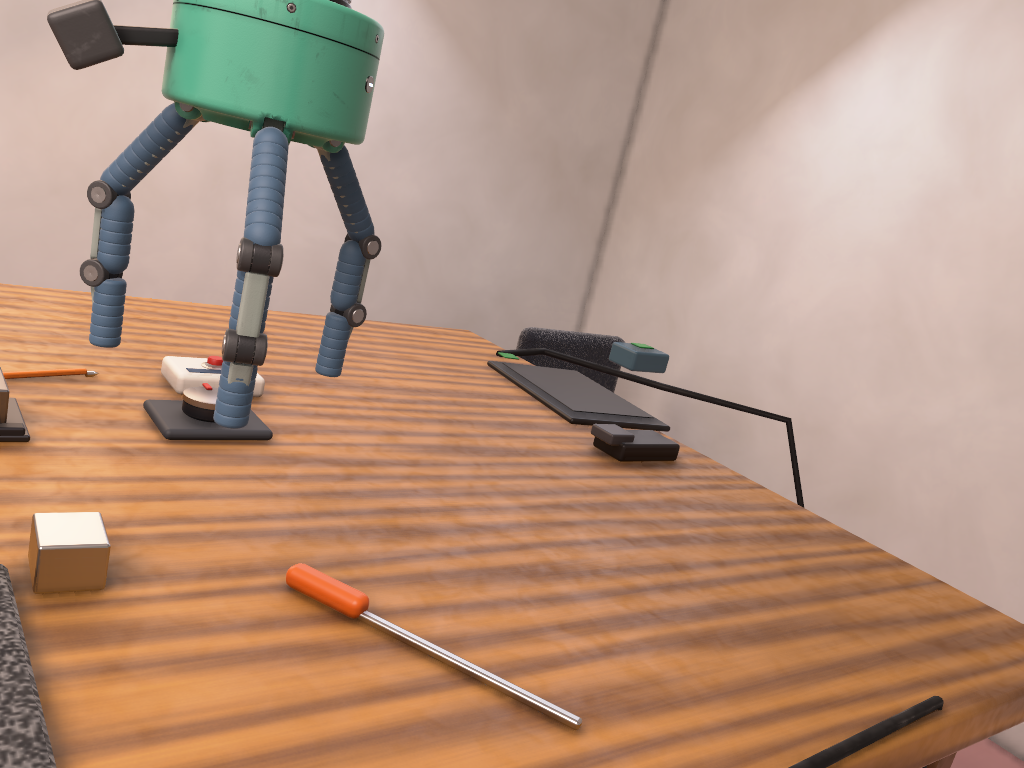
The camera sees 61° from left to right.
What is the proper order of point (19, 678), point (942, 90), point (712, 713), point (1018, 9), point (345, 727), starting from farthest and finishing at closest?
point (942, 90) > point (1018, 9) > point (712, 713) > point (345, 727) > point (19, 678)

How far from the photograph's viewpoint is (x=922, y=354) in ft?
8.075

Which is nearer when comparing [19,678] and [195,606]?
[19,678]

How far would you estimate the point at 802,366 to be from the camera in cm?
277.0

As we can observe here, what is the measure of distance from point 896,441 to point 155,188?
227.7cm

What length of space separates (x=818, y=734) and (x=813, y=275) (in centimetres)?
224.9

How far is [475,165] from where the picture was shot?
10.131 feet

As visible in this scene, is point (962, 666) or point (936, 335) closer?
point (962, 666)

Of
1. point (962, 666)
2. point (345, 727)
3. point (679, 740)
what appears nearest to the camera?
point (345, 727)

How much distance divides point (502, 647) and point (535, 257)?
2.744m

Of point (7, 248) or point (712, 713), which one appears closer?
point (712, 713)

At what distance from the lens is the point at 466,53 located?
2925 millimetres

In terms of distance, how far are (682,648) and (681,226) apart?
2.585 m

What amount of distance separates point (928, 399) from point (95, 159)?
2429 millimetres

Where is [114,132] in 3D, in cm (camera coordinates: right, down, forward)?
(-110.6, -70.0, 240.0)

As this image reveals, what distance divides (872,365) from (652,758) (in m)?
2.203

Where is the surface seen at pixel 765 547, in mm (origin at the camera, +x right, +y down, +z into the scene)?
(327, 211, 1113)

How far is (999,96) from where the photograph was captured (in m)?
2.325

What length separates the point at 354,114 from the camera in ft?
1.384

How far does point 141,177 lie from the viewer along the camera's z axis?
45.6 centimetres

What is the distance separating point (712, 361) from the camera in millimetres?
3061

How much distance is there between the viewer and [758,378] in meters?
2.903

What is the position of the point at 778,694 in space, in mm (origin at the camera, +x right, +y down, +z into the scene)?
(236, 275, 763)
